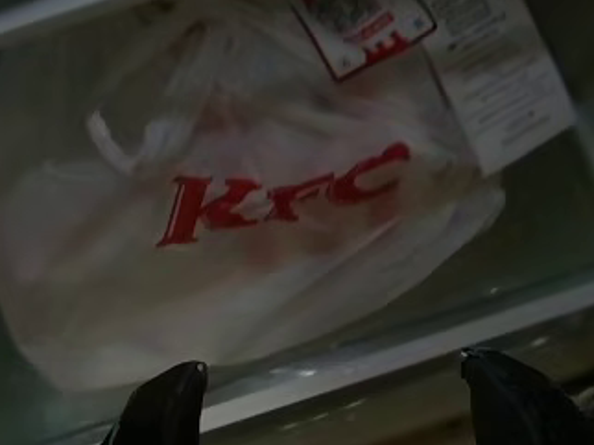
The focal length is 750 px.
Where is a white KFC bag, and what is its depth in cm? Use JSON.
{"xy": [185, 196], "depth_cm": 27.1}
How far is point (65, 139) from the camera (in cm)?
27.2
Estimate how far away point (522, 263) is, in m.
0.346
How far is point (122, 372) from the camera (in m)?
0.331
